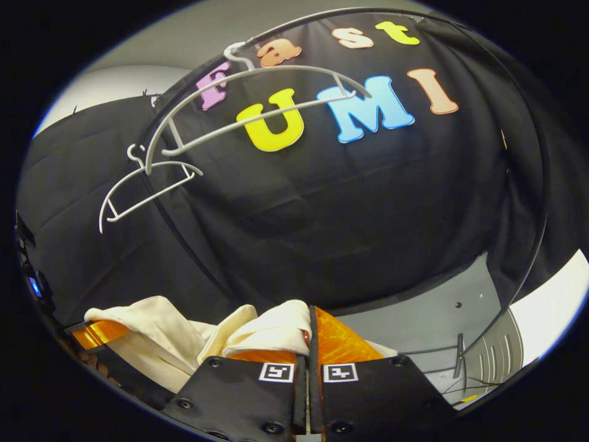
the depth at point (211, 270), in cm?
107
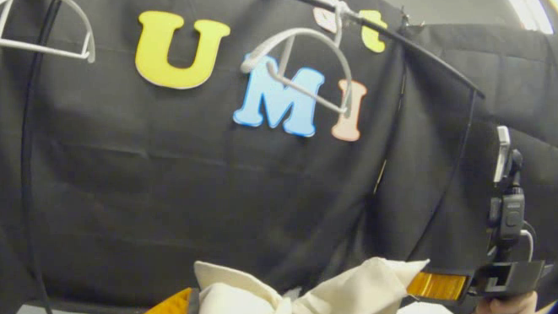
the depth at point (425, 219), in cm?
123
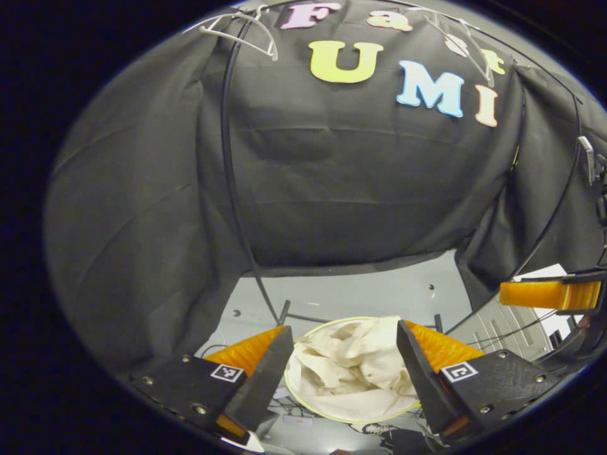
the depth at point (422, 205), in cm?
93
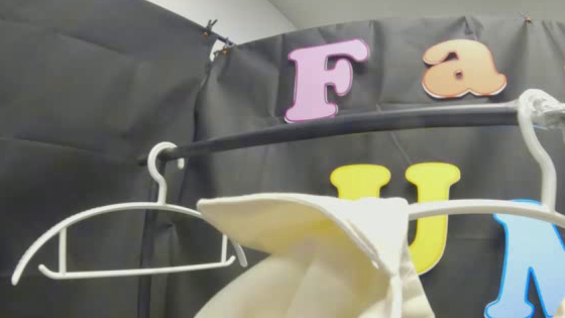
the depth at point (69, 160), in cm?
80
